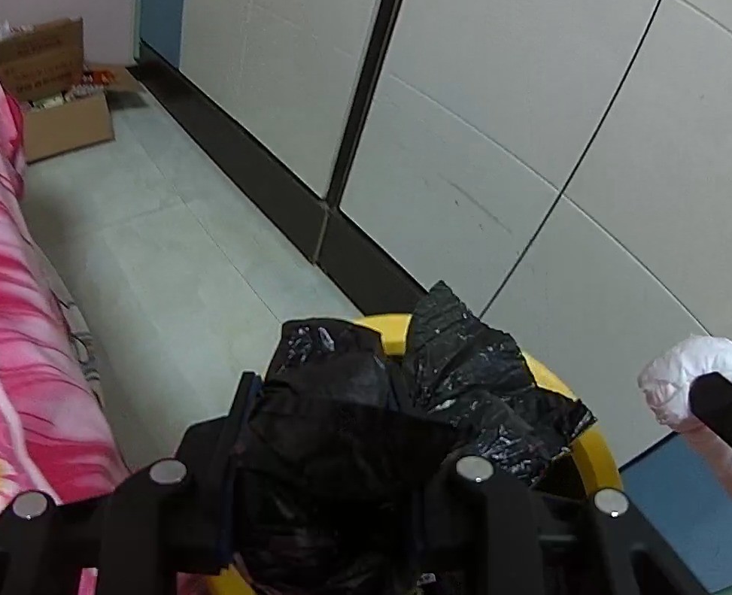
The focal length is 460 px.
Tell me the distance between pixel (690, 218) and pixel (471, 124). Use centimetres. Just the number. 34.4
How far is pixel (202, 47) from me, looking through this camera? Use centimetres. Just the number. 107.0
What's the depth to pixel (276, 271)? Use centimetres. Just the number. 105.4
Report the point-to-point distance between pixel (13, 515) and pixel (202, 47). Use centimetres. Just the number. 130.1
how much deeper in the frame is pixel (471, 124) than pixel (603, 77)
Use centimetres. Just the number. 17.1
